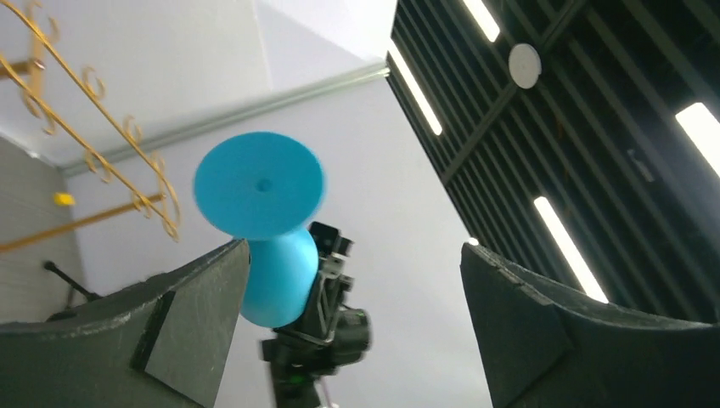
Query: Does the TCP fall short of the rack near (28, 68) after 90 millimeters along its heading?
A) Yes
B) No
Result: A
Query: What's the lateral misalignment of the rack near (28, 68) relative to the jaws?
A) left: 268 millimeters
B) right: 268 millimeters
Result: A
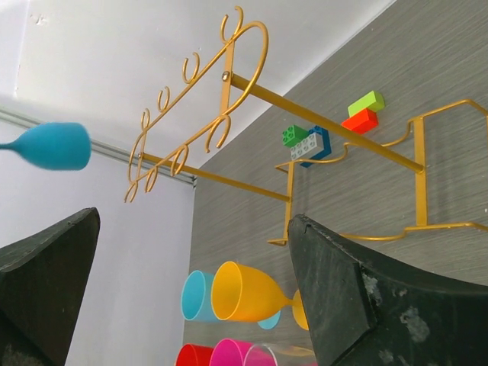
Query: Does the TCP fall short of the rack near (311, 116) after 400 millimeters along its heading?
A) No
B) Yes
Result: A
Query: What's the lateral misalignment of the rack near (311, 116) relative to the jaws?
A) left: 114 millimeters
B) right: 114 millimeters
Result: B
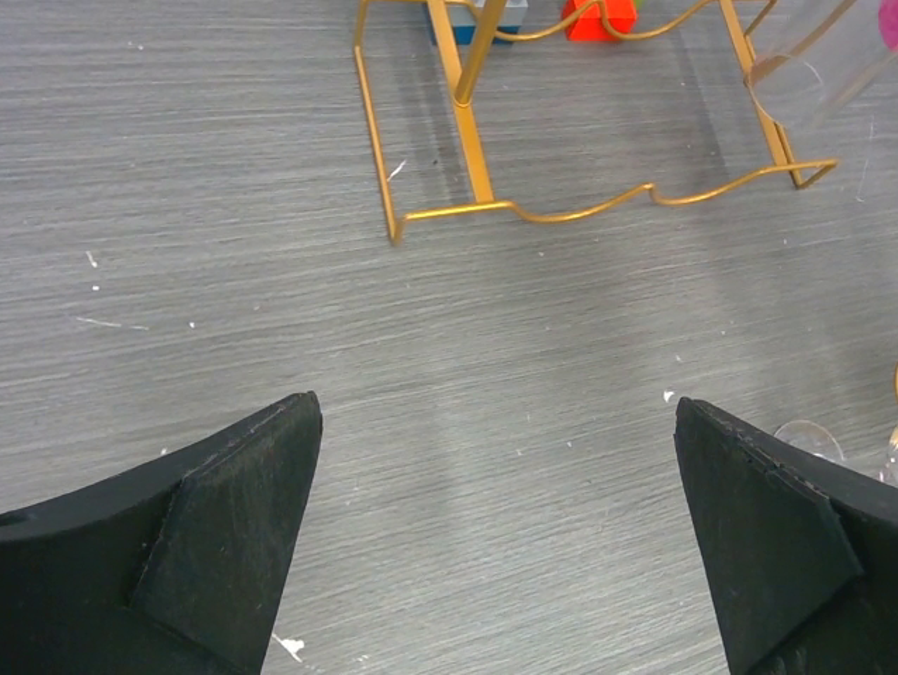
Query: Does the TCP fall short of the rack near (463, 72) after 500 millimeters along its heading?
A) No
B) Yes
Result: A
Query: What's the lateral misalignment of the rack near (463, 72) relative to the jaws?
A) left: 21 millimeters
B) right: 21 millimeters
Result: A
